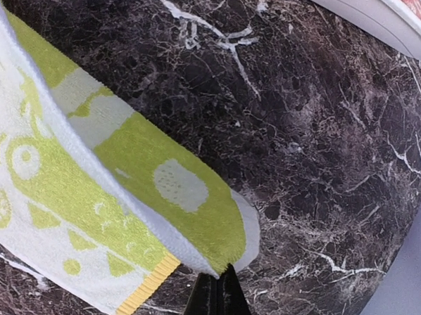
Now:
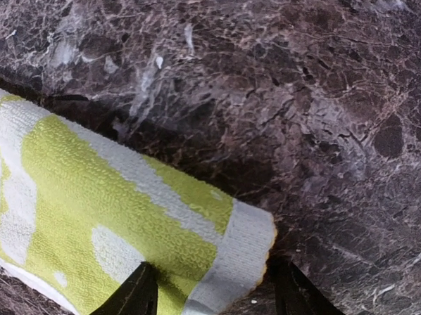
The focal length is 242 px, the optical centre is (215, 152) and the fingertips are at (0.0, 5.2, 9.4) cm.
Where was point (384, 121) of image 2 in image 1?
[272, 202]
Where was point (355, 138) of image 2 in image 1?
[256, 207]
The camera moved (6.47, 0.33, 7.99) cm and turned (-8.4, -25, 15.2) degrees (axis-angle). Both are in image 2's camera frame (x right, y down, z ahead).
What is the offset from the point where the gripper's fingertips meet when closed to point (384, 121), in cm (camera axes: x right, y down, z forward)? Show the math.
In image 1: (272, 202)
Lens distortion: too large to triangulate
Depth by eye ≈ 7.6 cm
Right of the camera ≈ 6.5 cm
Down from the camera ≈ -1.2 cm
Offset = (right, down, depth) - fingertips = (6.5, -1.2, 7.6) - (0.0, 5.2, 9.4) = (6.5, -6.4, -1.8) cm
Would the fingertips close on that exact spot? no
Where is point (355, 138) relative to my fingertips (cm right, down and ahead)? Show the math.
In image 1: (256, 207)
Lens distortion: too large to triangulate
Depth by eye ≈ 7.9 cm
Right of the camera ≈ 5.2 cm
Down from the camera ≈ -0.5 cm
Offset = (right, down, depth) - fingertips = (5.2, -0.5, 7.9) - (0.0, 5.2, 9.4) = (5.2, -5.7, -1.5) cm
Would the fingertips close on that exact spot? no
